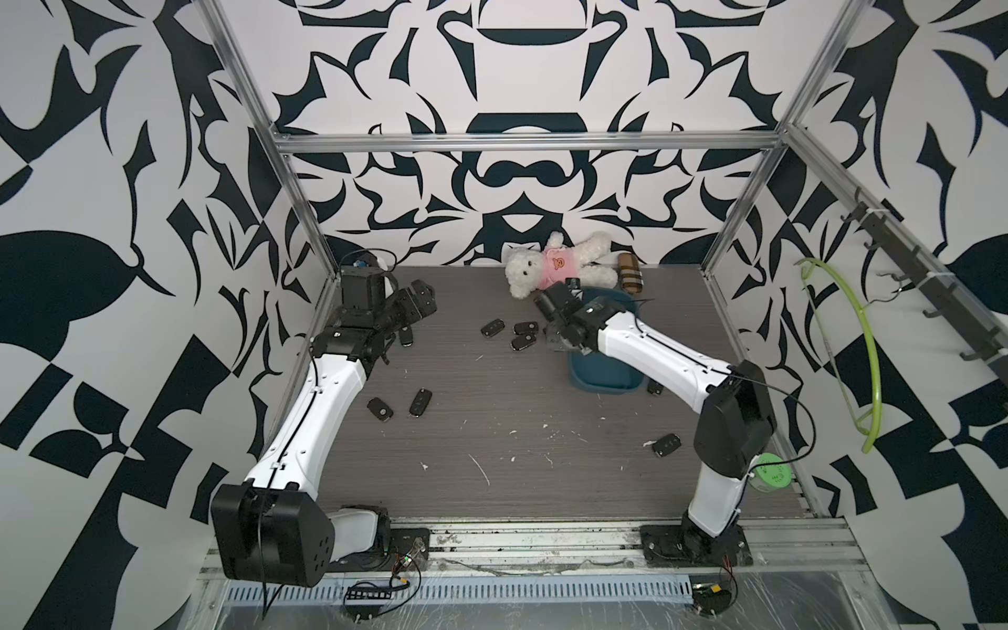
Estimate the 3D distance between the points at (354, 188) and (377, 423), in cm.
60.6
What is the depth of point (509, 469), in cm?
85.6
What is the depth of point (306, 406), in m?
0.474
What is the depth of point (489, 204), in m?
1.100
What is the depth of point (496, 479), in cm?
84.2
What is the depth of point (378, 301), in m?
0.613
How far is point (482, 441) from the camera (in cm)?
89.4
